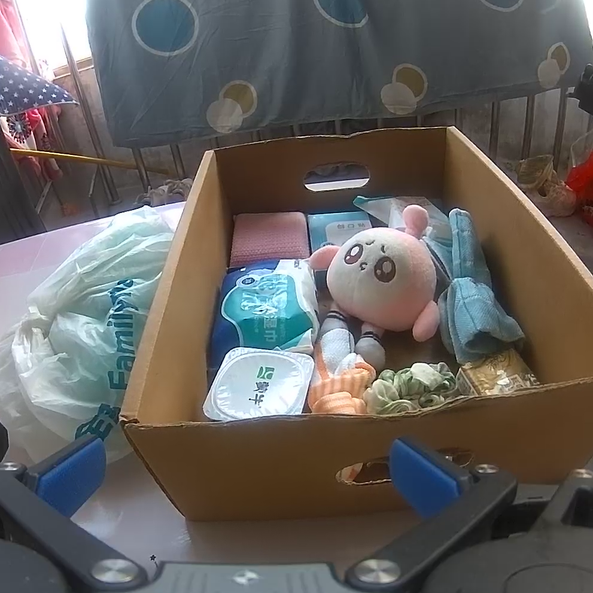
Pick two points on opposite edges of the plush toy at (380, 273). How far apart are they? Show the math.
Actual size ≈ 9.3 cm
Endpoints: (360, 231), (408, 329)
Size in pixels = √((408 - 360)² + (329 - 231)²) = 109 px
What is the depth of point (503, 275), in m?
0.349
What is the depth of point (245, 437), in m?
0.216
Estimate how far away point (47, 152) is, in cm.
141.0
